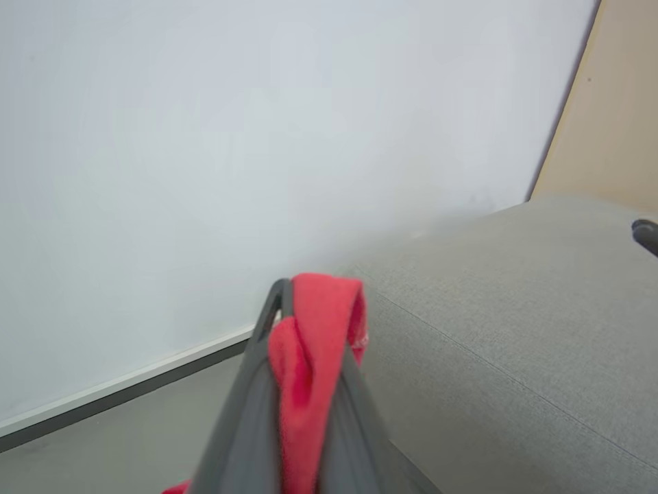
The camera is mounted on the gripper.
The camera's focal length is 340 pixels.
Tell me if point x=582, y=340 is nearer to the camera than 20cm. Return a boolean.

False

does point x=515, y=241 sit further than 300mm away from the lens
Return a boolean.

True

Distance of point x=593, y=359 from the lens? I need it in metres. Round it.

It's roughly 0.43m from the lens.

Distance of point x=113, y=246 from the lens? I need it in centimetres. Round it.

The depth is 54cm.

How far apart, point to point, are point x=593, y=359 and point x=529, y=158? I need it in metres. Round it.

Straight line: 1.24m.

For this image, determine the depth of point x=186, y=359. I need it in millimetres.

That's 715mm.

